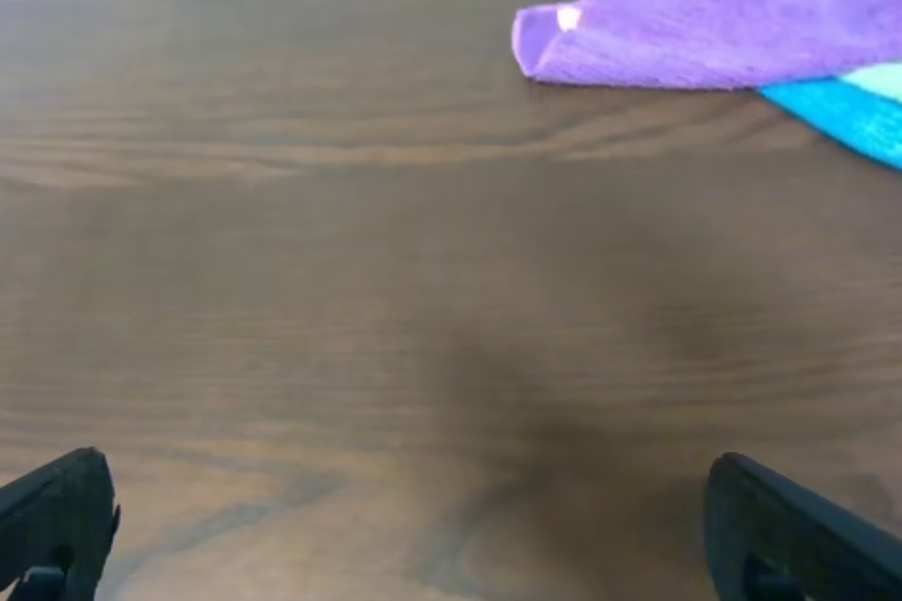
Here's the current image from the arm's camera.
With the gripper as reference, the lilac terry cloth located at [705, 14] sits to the right.
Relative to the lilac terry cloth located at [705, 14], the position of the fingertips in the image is lower.
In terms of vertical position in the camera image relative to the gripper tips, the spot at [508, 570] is further down.
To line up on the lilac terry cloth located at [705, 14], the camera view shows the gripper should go up.
